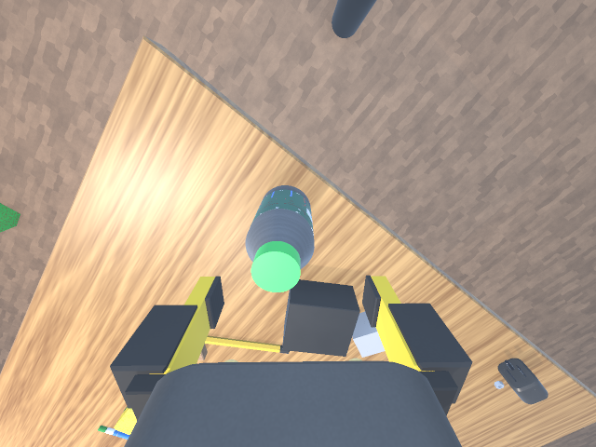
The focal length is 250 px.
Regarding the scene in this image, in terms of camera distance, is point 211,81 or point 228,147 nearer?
point 228,147

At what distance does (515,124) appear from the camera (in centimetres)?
91.5

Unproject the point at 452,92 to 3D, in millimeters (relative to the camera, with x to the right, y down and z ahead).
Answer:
(549, -466, 875)

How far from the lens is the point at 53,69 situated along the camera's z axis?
85.9cm

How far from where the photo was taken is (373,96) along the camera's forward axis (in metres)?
0.882

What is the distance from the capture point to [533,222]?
3.521 feet

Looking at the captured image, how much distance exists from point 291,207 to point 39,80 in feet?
4.092

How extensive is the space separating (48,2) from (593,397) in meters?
1.620

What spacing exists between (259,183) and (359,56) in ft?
2.738

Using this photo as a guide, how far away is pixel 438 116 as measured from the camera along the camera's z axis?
2.976 ft

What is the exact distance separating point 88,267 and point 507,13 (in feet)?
4.146

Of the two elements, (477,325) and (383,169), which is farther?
(383,169)

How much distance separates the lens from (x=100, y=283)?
0.289 metres

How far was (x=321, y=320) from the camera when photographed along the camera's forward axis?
253 mm

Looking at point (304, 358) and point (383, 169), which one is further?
point (383, 169)

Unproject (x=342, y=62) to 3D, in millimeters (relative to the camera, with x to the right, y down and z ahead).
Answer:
(152, -551, 842)

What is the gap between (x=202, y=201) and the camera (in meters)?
0.246
